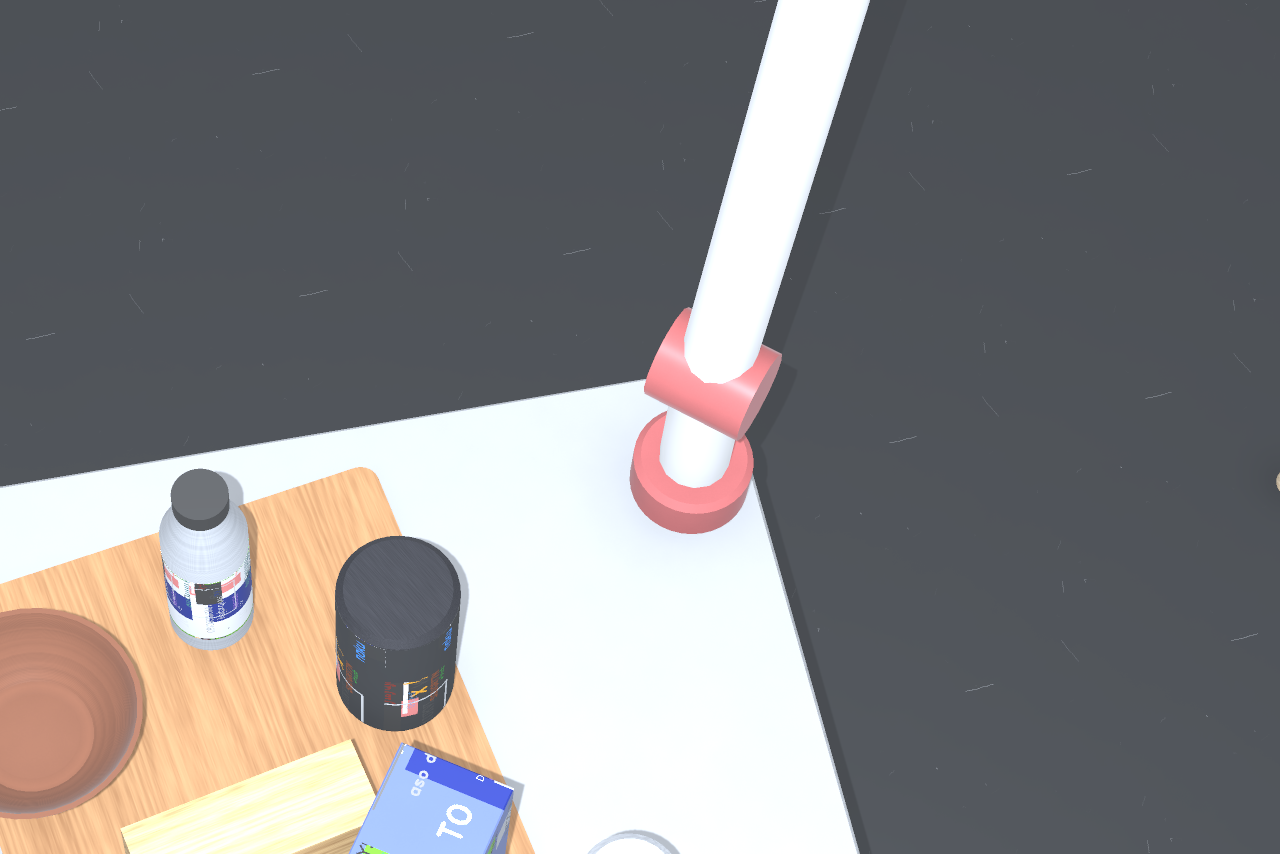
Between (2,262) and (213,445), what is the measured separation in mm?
247

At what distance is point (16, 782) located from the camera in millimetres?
1592

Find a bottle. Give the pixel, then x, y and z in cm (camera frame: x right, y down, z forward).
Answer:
[206, 562], at (-22.9, 7.2, 154.7)

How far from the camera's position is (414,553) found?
1.547 m

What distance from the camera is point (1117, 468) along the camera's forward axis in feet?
7.998

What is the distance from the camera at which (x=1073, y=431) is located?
8.040 ft

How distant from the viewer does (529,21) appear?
102.24 inches

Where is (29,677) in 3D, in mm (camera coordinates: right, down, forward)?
(-338, 139, 1620)

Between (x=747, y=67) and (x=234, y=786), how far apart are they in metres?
1.198

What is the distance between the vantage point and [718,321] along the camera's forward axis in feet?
5.035

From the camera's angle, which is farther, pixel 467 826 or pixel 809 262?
pixel 809 262

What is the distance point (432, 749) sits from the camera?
5.338 ft

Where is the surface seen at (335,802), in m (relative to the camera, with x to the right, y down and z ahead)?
(-0.162, 0.200, 1.556)

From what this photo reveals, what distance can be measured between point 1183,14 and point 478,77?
0.648m

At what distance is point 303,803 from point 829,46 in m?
0.501

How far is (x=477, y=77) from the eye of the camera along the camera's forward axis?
8.413ft

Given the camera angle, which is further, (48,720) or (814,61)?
(48,720)

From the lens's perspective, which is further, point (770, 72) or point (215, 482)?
point (215, 482)
